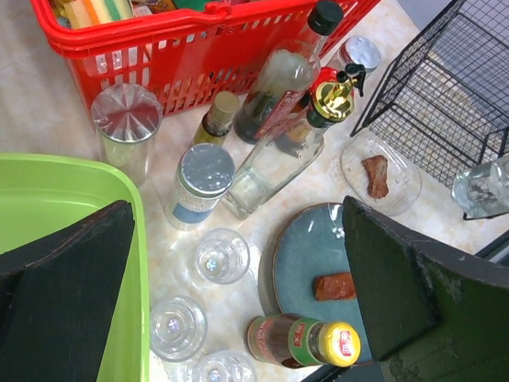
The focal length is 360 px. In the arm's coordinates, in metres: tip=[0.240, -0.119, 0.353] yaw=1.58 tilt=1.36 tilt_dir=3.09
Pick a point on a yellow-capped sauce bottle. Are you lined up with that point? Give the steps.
Yellow-capped sauce bottle: pixel (290, 341)
Going straight down, the gripper lands at: (166, 299)
Offset right in the picture ≈ 0.110 m
Offset up in the picture ≈ -0.046 m
Picture right, in the arm's axes = (cos(yaw), sin(yaw)) = (cos(1.58), sin(1.58)) = (-0.009, 1.000)
Picture up, in the arm's axes = (-sin(yaw), cos(yaw)) = (-1.000, -0.009)
Move = offset right * picture right + offset up * picture up = 0.110 * (-0.009, 1.000) + (-0.046) * (-1.000, -0.009) = (0.045, 0.110) m
Target = tip + move = (0.240, -0.119) + (0.045, 0.110) = (0.285, -0.009) m
Length of the move = sqrt(0.045^2 + 0.110^2) = 0.119 m
Lined up (within 0.02 m)? 0.119 >= 0.02, so no
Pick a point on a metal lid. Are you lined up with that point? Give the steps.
Metal lid: pixel (128, 112)
Going straight down, the gripper lands at: (166, 299)
Offset right in the picture ≈ -0.065 m
Offset up in the picture ≈ 0.157 m
Picture right, in the arm's axes = (cos(yaw), sin(yaw)) = (cos(1.58), sin(1.58)) = (-0.009, 1.000)
Picture up, in the arm's axes = (-sin(yaw), cos(yaw)) = (-1.000, -0.009)
Move = offset right * picture right + offset up * picture up = -0.065 * (-0.009, 1.000) + 0.157 * (-1.000, -0.009) = (-0.156, -0.066) m
Target = tip + move = (0.240, -0.119) + (-0.156, -0.066) = (0.084, -0.185) m
Length of the move = sqrt((-0.156)^2 + (-0.066)^2) = 0.169 m
Lined up (within 0.02 m)? 0.169 >= 0.02, so no
